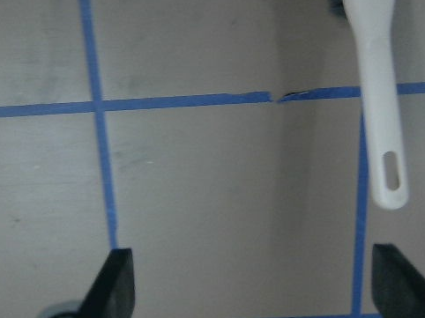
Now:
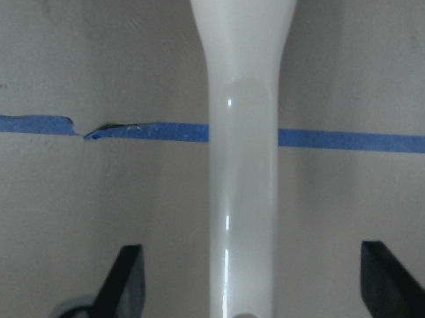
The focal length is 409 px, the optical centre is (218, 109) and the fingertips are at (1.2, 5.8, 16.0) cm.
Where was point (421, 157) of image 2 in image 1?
out of view
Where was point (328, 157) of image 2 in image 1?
[417, 99]
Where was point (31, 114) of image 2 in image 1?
[248, 92]
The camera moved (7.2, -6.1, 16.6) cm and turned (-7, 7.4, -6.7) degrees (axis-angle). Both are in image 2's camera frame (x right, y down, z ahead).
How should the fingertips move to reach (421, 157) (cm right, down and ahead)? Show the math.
Same point in image 1: out of view, so can't triangulate
Depth ≈ 21.4 cm
Right of the camera = (x − centre x) × depth / focal length = (421 − 218) × 21.4 / 409 = 10.6 cm
Down from the camera = (y − centre y) × depth / focal length = (157 − 109) × 21.4 / 409 = 2.5 cm
Offset = (right, down, depth) − fingertips = (10.6, 2.5, 21.4) − (1.2, 5.8, 16.0) = (9.4, -3.3, 5.4) cm
Between the fingers? no
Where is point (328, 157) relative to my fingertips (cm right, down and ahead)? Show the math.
Same point in image 1: (417, 99)
Lens distortion: small
Without the rotation = (417, 99) rotated by (7, -7.4, 6.7) degrees = (359, 70)
Shift in y = 70 − 157 = -87 px
Pixels from centre = 70 − 109 = -39 px
Depth = (focal length × move down − pixels from centre × move ahead) / shift = (409 × (-6.1) − (-39) × 16.6) / (-87) = (-2494.9 − (-647.4)) / (-87) = -1847.5 / (-87) = 21.2 cm
Right of the camera = (x − centre x) × depth / focal length = (328 − 218) × 21.2 / 409 = 5.7 cm
Down from the camera = (y − centre y) × depth / focal length = (157 − 109) × 21.2 / 409 = 2.5 cm
Offset = (right, down, depth) − fingertips = (5.7, 2.5, 21.2) − (1.2, 5.8, 16.0) = (4.5, -3.3, 5.2) cm
Between the fingers? no
